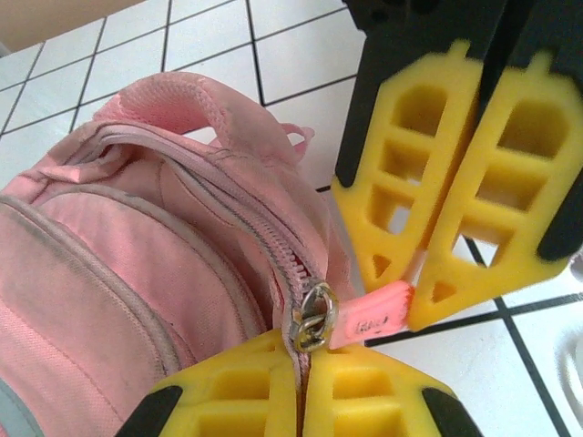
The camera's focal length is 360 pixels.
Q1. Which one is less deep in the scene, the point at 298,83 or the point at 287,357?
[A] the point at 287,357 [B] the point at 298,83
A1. A

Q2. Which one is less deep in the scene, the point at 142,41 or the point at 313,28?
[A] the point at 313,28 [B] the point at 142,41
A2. A

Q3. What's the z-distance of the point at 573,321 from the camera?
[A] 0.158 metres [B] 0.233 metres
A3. A

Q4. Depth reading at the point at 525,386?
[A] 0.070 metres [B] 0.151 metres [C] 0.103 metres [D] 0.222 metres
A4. B

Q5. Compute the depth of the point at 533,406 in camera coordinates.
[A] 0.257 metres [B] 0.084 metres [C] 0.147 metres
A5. C

